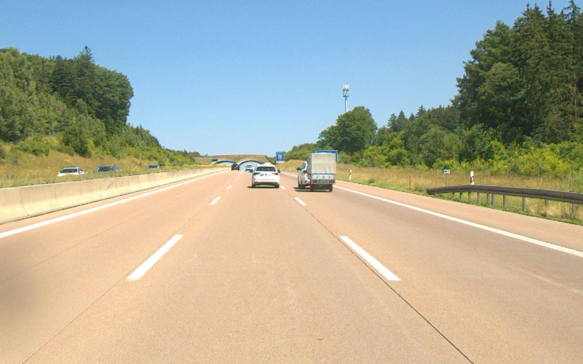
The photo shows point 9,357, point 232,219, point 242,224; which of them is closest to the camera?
point 9,357

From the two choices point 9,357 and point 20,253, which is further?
point 20,253

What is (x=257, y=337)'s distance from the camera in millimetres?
6515

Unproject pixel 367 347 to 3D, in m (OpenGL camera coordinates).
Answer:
(0.63, -1.31, -6.24)

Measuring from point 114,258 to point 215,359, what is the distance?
6.30m

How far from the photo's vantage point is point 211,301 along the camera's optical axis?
322 inches

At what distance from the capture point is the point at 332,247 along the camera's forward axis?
13.6 meters

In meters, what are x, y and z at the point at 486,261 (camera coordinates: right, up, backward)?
(3.07, -1.19, -11.86)

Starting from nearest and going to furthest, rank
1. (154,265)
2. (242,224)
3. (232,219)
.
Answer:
(154,265) < (242,224) < (232,219)

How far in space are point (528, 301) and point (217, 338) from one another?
3814mm

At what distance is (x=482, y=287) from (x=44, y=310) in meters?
5.19

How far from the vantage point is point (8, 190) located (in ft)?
62.8

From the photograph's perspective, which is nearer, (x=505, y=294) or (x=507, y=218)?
(x=505, y=294)

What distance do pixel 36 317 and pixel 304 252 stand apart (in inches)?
241

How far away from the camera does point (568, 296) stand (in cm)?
876

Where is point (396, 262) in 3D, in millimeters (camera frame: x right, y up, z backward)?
(1596, -1178, -11481)

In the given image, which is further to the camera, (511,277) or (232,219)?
(232,219)

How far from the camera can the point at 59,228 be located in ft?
55.1

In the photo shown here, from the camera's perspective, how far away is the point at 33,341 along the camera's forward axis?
630 centimetres

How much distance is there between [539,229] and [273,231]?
20.5 feet

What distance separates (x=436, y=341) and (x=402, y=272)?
163 inches

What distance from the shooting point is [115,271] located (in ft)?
34.2

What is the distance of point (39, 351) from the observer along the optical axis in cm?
592
